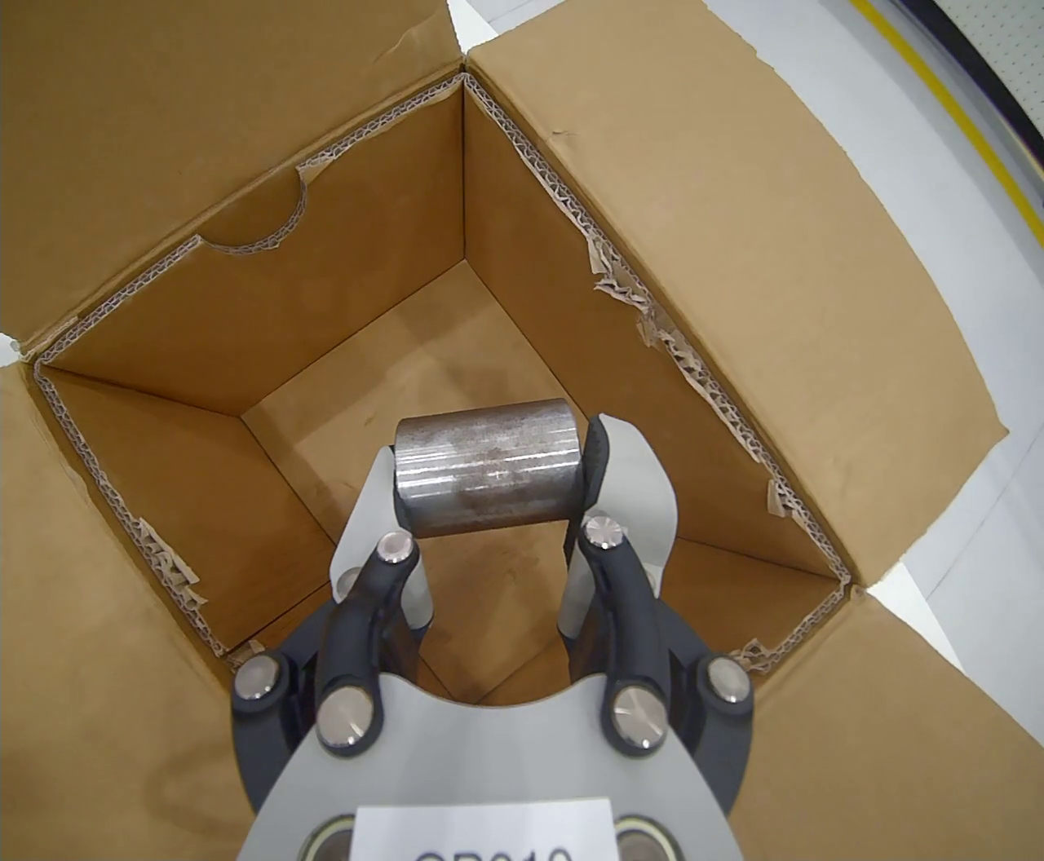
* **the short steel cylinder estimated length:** 0.05 m.
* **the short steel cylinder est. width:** 0.03 m.
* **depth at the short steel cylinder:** 0.10 m.
